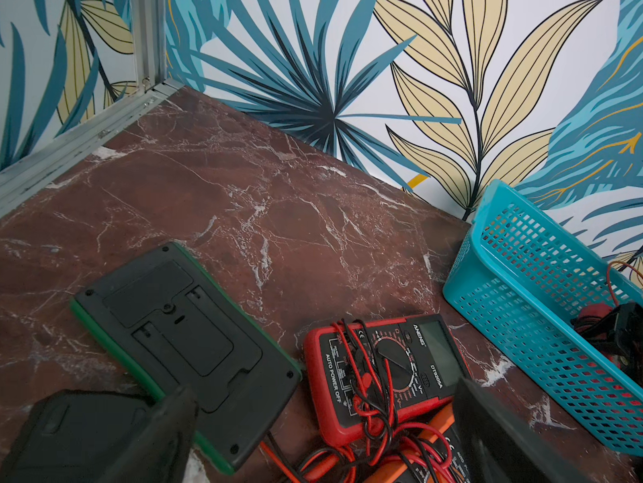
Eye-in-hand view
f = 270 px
Tool tip moves 18 cm along its heading. Still short of the red ANENG meter @ 401,363 afterwards? Answer: No.
lateral offset of the red ANENG meter @ 401,363 from the gripper fingers? [centimetres] No need to be exact. Positive means left. Answer: -7
